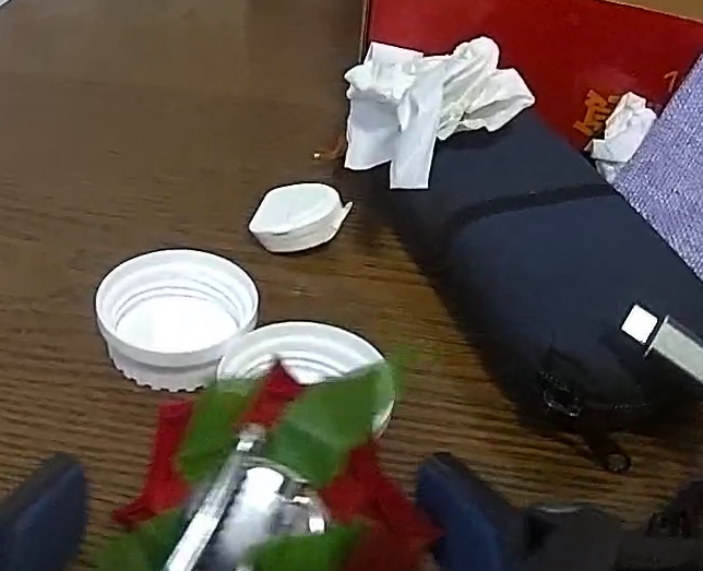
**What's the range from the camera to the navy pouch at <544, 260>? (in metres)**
0.223m.

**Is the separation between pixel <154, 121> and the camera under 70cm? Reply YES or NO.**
YES.

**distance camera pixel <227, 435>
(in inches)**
5.7in.

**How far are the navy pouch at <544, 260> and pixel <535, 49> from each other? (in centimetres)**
10.8cm.

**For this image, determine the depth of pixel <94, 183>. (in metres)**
0.276m.

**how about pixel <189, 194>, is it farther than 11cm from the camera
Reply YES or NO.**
YES.

